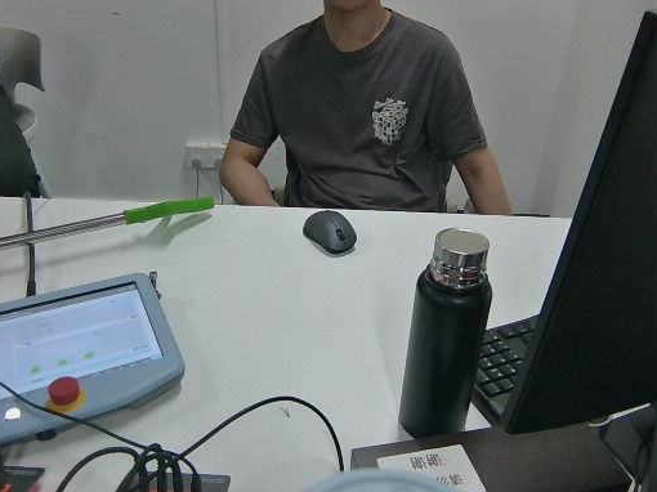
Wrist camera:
From the viewpoint of this photo, pixel column 146, row 401 is 650 millimetres away.
From the viewpoint of this photo, pixel column 201, row 222 is 1004 millimetres away.
From the viewpoint of this photo, pixel column 302, row 111 is 1304 millimetres away.
From the viewpoint of this photo, pixel column 75, row 398 is 605 millimetres away.
From the viewpoint of this photo, pixel column 138, row 81 is 2160 millimetres away.
